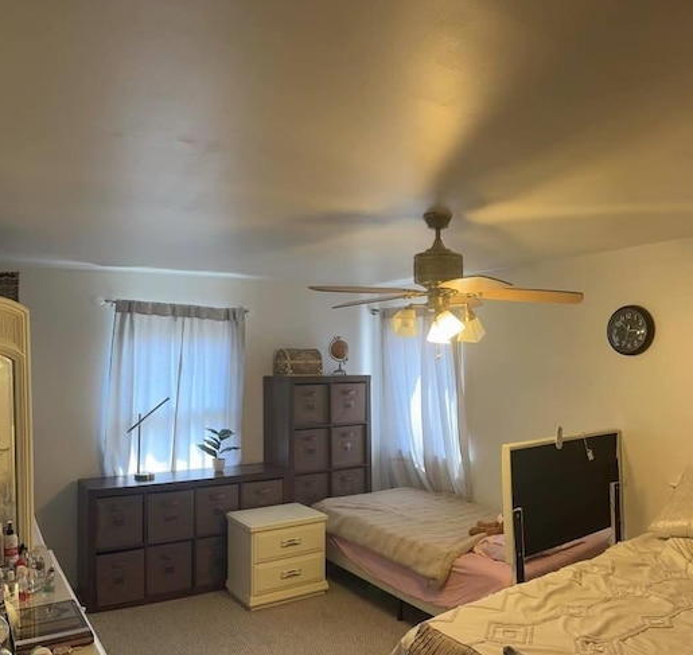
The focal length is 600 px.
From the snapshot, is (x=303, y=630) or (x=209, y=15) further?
(x=303, y=630)

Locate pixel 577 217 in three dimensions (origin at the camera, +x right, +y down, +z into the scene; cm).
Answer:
(107, -51, 288)

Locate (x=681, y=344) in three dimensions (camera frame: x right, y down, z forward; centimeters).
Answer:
(184, 10, 343)

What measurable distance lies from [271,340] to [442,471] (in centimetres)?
175

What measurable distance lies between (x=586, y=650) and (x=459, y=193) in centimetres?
169

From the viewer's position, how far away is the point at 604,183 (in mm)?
2372

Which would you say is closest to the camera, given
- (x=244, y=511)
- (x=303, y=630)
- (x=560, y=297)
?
(x=560, y=297)

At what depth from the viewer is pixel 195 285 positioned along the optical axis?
4.64 metres

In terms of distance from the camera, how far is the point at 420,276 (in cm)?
264

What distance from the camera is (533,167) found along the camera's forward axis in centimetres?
215

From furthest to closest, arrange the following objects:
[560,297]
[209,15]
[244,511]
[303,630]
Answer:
[244,511] → [303,630] → [560,297] → [209,15]

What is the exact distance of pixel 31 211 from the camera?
8.63 ft

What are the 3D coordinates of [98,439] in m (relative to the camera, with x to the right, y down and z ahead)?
(-1.76, 0.80, 4.19)

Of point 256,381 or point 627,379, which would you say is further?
point 256,381

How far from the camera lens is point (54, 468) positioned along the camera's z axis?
13.2 feet

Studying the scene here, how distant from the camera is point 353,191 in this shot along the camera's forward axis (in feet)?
7.88

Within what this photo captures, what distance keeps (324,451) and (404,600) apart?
1481mm

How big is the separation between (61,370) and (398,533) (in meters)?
2.53

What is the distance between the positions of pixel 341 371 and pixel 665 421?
8.38 ft

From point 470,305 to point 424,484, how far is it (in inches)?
101

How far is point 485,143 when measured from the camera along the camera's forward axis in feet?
6.28

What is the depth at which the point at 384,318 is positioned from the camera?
542 centimetres

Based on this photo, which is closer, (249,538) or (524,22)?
(524,22)
